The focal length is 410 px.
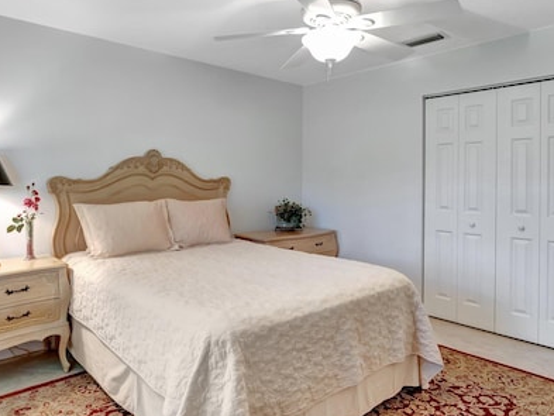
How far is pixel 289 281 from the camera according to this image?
2.33 metres

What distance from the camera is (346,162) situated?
452 cm

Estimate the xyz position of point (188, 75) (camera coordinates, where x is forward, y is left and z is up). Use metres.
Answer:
(3.80, 0.84, 1.25)

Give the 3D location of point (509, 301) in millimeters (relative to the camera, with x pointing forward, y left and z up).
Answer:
(3459, -1848, -735)

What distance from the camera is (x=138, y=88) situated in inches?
137

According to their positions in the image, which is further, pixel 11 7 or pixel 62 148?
pixel 62 148

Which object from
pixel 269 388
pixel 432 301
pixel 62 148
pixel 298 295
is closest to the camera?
pixel 269 388

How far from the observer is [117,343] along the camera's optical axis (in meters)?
2.15

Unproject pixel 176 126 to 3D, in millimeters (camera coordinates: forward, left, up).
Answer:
(3759, 932, 761)

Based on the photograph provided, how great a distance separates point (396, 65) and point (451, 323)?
2.43 meters

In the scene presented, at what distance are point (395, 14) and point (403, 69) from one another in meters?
2.03

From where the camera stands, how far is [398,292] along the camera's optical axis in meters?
2.40

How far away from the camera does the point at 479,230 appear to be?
3.59m

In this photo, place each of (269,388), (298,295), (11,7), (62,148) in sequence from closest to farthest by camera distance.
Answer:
(269,388) → (298,295) → (11,7) → (62,148)

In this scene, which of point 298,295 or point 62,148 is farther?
point 62,148

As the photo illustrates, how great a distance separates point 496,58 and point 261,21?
194 centimetres

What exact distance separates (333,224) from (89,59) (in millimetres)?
2941

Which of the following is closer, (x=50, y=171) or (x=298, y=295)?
(x=298, y=295)

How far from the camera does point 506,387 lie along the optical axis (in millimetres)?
2658

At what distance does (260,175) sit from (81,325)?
2.43 meters

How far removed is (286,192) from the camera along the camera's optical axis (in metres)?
4.81

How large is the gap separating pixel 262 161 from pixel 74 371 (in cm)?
268

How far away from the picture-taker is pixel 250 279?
7.76 ft
